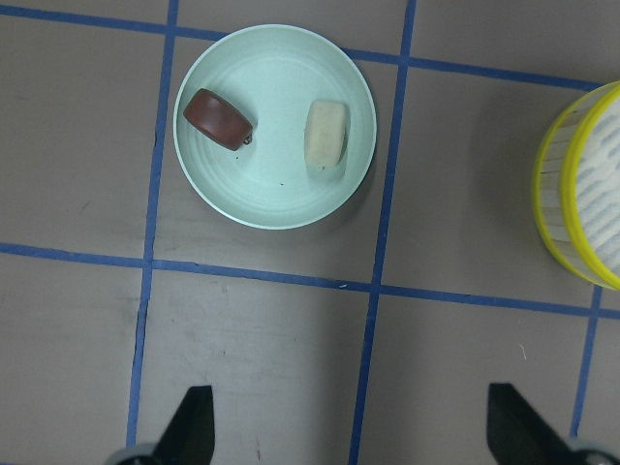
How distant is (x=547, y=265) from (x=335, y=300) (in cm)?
23.2

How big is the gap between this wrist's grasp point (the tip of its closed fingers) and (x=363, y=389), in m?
0.35

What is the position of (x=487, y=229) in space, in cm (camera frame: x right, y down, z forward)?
(18.6, -0.3, 47.9)

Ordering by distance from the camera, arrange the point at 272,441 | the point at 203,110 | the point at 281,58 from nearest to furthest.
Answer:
the point at 203,110, the point at 281,58, the point at 272,441

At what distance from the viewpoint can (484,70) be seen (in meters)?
0.47

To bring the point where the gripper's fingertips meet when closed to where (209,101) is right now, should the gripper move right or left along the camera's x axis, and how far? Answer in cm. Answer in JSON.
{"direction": "left", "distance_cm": 10.9}

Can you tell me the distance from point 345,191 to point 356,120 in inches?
2.91

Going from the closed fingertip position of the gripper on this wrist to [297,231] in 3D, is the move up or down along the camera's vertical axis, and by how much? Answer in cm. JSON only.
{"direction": "up", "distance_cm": 5.9}

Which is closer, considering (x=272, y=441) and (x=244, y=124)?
(x=244, y=124)

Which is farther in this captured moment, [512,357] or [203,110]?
[512,357]

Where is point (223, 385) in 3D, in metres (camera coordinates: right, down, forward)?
(-0.098, 0.165, 0.482)

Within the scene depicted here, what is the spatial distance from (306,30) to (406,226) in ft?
0.72

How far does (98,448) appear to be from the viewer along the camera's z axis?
1.583 feet

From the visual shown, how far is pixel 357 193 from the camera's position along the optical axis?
473mm

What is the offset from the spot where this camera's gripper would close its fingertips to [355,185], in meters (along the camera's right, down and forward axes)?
(0.029, -0.105, 0.288)

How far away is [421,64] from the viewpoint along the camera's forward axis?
466mm

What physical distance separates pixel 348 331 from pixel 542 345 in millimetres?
214

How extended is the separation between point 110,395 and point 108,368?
0.03m

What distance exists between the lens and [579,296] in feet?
1.60

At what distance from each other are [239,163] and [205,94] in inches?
3.04

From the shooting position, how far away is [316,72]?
1.507ft

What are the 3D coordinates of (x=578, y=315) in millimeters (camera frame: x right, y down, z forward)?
(289, 91, 488)

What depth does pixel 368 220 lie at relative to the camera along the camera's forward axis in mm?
475

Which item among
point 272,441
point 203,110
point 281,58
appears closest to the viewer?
point 203,110

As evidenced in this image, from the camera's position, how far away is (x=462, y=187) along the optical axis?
47.6cm

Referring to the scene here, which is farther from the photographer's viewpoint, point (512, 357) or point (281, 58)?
point (512, 357)

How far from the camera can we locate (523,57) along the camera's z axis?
0.47 m
